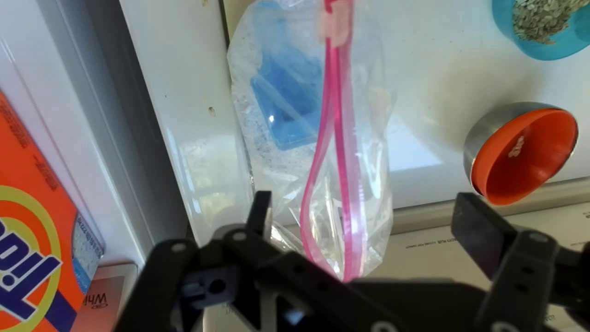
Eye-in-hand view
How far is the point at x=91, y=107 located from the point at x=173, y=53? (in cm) About 10.9 centimetres, straight-line.
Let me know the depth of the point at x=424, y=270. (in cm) Depth: 45.0 centimetres.
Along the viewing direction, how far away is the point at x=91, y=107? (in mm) Around 349 millimetres.
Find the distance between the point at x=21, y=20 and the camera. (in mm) It's roughly 289 millimetres from the lens.
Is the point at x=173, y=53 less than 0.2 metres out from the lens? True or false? false
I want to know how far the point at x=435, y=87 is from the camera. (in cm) About 38.5 centimetres.
